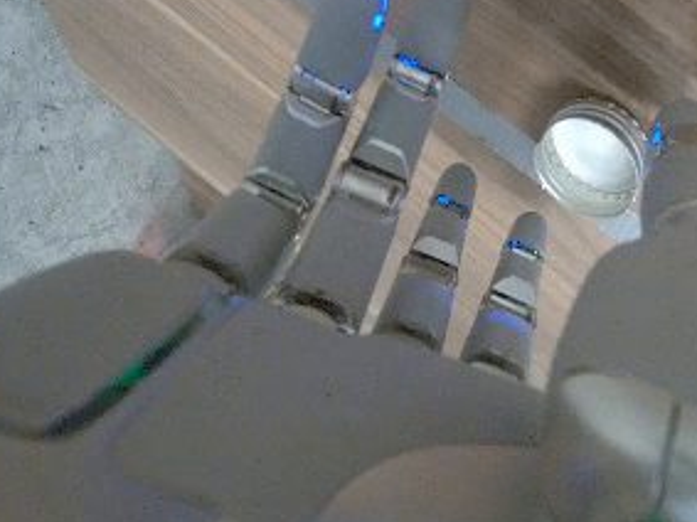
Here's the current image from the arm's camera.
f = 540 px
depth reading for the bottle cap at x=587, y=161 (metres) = 0.168
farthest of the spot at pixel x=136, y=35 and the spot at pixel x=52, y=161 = spot at pixel x=52, y=161
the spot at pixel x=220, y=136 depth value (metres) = 0.403
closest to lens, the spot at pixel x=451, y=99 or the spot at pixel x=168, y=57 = spot at pixel x=451, y=99
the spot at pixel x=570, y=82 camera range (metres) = 0.161
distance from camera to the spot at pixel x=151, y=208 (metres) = 0.735
